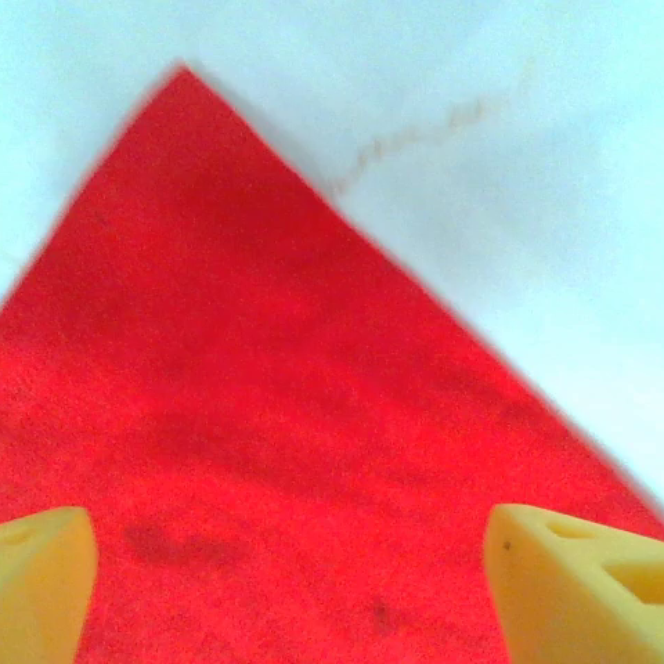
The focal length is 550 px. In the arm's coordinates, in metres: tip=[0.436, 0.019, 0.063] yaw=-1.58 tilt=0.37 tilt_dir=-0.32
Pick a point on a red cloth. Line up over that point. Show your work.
Red cloth: at (287, 441)
Going straight down, the gripper lands at: (269, 455)
Gap right in the image ≈ 0.005 m
Gap up in the image ≈ 0.003 m
Image right, in the arm's axes = (cos(yaw), sin(yaw)) = (cos(-1.58), sin(-1.58)) = (-0.009, -1.000)
Image up, in the arm's axes = (-sin(yaw), cos(yaw)) = (1.000, -0.009)
Move = gap right × image right + gap up × image up = 0.005 × (-0.009, -1.000) + 0.003 × (1.000, -0.009) = (0.003, -0.005) m
Target = tip + move = (0.436, 0.019) + (0.003, -0.005) = (0.439, 0.014) m
Distance to move = √(0.003² + (-0.005)²) = 0.006 m
Lined up before the move (within 0.02 m)? 0.006 < 0.02, so yes
